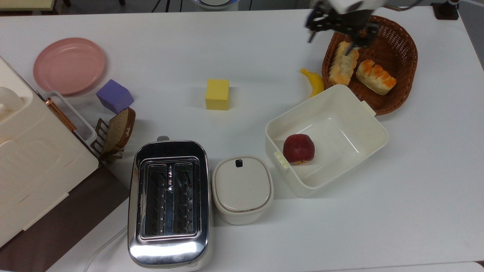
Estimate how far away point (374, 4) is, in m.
0.609
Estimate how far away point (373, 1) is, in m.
0.602
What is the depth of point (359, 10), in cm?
63.3
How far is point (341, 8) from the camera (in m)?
0.587
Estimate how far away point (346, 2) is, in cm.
58.4
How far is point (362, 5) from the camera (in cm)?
60.3
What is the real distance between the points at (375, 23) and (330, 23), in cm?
9.3
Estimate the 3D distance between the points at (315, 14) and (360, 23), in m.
0.094
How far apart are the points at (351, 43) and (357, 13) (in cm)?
13.2
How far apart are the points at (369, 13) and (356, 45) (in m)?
0.109
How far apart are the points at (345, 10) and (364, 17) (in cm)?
7.7
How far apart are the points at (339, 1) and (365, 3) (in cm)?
5.5
